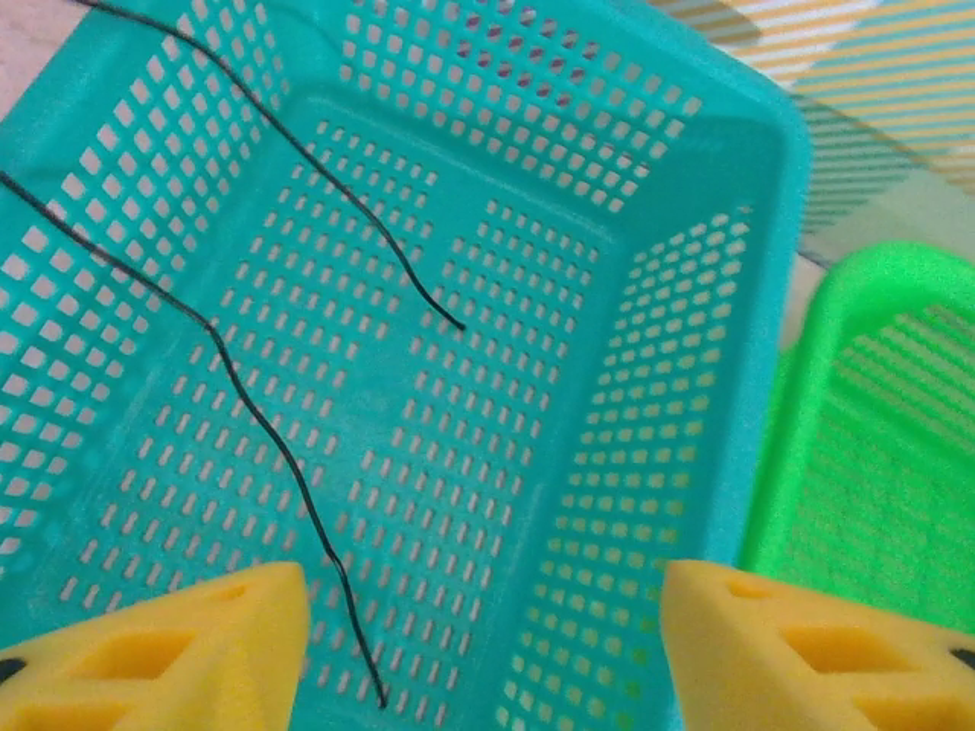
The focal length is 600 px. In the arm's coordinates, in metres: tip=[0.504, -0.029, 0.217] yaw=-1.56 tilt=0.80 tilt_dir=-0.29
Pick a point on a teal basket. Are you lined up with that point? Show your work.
Teal basket: pixel (732, 305)
Where the gripper would land if it went straight down: (358, 569)
Gap right in the image: about 0.134 m
Gap up in the image: about 0.100 m
Image right, in the arm's axes = (cos(yaw), sin(yaw)) = (cos(-1.56), sin(-1.56)) = (0.011, -1.000)
Image up, in the arm's axes = (-sin(yaw), cos(yaw)) = (1.000, 0.011)
Move = gap right * image right + gap up * image up = 0.134 * (0.011, -1.000) + 0.100 * (1.000, 0.011) = (0.101, -0.133) m
Goal = tip + move = (0.504, -0.029) + (0.101, -0.133) = (0.605, -0.162) m
Distance to move = sqrt(0.101^2 + (-0.133)^2) = 0.167 m
Lined up (within 0.02 m)? 0.167 >= 0.02, so no
